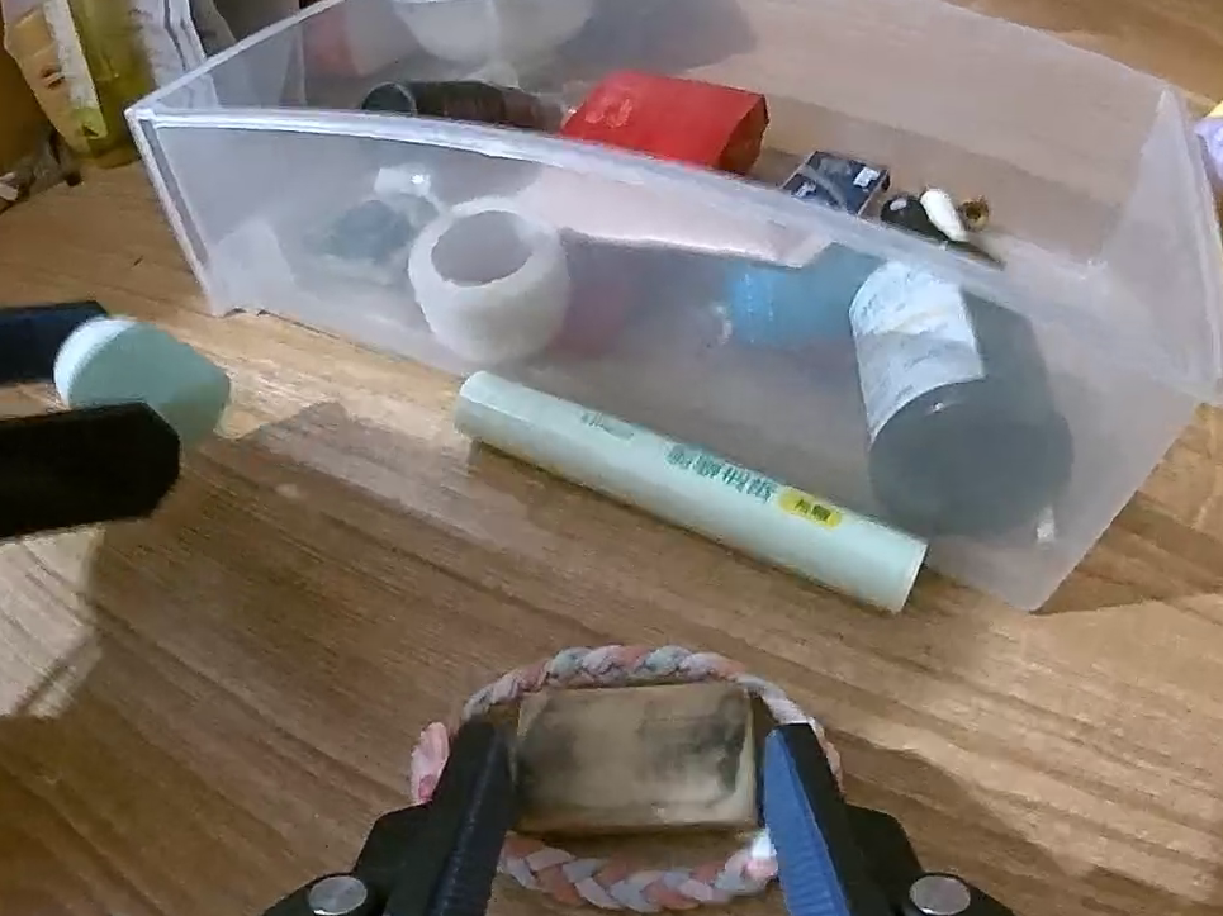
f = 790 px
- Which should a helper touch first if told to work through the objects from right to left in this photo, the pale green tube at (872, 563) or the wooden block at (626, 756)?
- the pale green tube
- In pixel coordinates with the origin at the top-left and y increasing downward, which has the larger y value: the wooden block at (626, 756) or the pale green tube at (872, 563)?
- the wooden block
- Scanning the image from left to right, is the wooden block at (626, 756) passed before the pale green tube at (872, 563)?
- yes
